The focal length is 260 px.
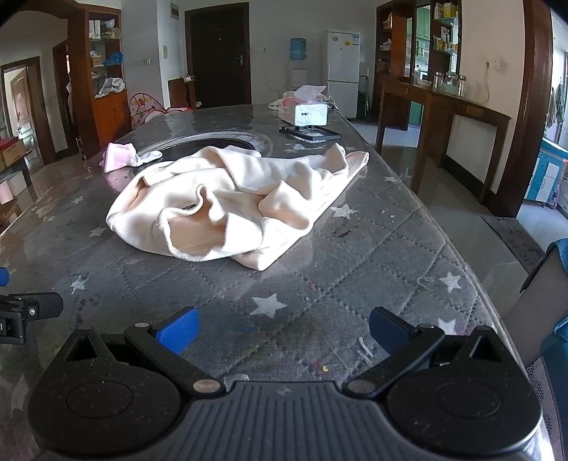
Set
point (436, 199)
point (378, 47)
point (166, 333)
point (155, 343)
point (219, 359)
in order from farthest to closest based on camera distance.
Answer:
point (378, 47) → point (436, 199) → point (219, 359) → point (166, 333) → point (155, 343)

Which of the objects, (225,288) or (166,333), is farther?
(225,288)

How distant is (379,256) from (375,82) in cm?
436.2

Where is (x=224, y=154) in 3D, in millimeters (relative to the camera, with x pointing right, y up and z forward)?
(-69, 107, 292)

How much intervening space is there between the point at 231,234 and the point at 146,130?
2.401ft

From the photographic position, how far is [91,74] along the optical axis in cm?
197.8

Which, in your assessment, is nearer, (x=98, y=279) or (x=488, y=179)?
(x=98, y=279)

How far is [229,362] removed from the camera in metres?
0.146

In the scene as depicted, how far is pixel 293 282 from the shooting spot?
19.9 cm

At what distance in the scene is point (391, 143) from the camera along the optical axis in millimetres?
2730

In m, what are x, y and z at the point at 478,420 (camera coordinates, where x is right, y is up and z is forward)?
(0.041, -0.037, 0.035)

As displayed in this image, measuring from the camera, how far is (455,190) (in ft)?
5.995

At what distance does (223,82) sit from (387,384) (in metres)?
4.648

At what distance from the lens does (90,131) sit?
236.1 cm

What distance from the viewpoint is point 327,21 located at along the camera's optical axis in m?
2.922

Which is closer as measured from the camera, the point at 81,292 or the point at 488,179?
the point at 81,292

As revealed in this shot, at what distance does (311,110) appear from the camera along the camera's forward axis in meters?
0.556

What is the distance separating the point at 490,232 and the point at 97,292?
1976mm

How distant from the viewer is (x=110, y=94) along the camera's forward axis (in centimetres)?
244.7

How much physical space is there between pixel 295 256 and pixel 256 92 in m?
4.355

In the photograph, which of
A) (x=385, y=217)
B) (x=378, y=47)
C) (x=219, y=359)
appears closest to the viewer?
(x=219, y=359)

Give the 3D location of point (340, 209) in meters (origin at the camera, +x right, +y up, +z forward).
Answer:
(0.062, 0.040, 0.284)

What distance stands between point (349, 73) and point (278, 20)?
1.435m
